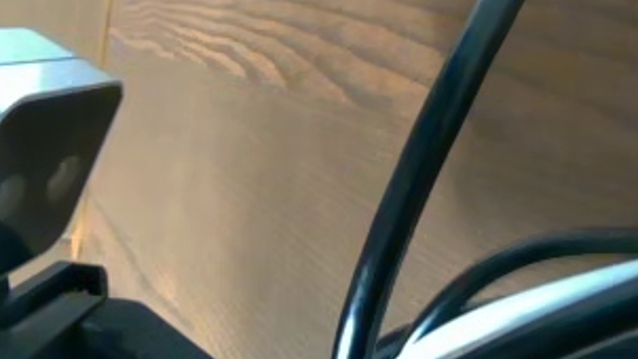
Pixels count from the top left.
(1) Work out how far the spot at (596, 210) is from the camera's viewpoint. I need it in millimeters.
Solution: 196 millimetres
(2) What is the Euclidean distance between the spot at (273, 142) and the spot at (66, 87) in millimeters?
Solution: 271 millimetres
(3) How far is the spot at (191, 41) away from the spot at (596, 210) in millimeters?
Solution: 408 millimetres
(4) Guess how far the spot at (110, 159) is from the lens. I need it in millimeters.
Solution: 753 millimetres
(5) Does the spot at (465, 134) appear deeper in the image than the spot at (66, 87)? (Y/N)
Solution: Y
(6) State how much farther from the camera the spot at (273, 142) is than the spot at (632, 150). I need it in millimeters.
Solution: 207 millimetres
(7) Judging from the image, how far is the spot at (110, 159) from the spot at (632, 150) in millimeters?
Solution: 647 millimetres
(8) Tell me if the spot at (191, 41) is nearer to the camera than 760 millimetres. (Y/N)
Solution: Y
